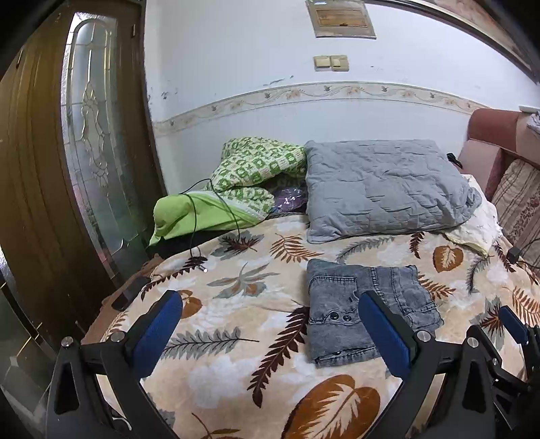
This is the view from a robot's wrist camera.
Input: In this image, is the spot at pixel (x=328, y=117) over 600 millimeters away from the camera? (Y/N)
Output: Y.
Input: Estimate how far from the lens the spot at pixel (x=258, y=170) is. Answer in millimeters. Use a full sentence.
Output: Along the camera's viewing axis, the spot at pixel (x=258, y=170) is 710 millimeters out.
Input: How far back from the lens is the spot at pixel (x=261, y=234) in millimeters? Use a full sentence.
Output: The depth at the spot at pixel (x=261, y=234) is 697 millimeters.
Input: Which sits closer to the camera, the spot at pixel (x=278, y=251) or the spot at pixel (x=375, y=88), in this frame? Use a full sentence.
Output: Checking the spot at pixel (x=278, y=251) against the spot at pixel (x=375, y=88), the one with less depth is the spot at pixel (x=278, y=251).
